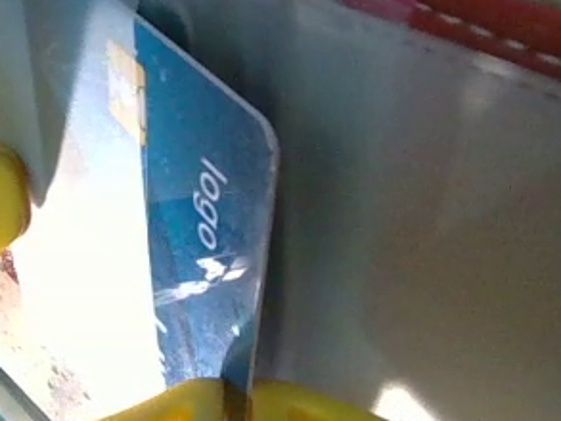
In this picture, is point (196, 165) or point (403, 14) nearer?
point (403, 14)

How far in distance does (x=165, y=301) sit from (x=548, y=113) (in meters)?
0.07

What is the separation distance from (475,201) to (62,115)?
6.8 centimetres

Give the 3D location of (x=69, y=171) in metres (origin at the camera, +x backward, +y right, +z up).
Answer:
(-0.120, -0.034, 0.006)

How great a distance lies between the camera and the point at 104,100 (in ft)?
0.34

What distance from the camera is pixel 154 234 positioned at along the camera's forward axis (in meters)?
0.11

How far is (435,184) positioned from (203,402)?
35 millimetres

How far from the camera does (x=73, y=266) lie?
14.0 cm

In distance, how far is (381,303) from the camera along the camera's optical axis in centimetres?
8.8

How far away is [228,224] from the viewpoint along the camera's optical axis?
93 millimetres

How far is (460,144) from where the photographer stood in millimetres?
70

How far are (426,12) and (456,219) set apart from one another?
0.068ft

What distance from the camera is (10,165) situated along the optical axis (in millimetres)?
124

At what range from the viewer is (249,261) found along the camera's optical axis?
93mm

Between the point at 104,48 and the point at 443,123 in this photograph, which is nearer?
the point at 443,123

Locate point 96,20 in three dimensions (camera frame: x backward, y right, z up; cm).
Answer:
(-9.4, -2.4, 2.5)

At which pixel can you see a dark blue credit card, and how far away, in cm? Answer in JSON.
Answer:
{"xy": [188, 192], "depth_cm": 9.7}

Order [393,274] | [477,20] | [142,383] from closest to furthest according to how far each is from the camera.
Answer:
[477,20] < [393,274] < [142,383]
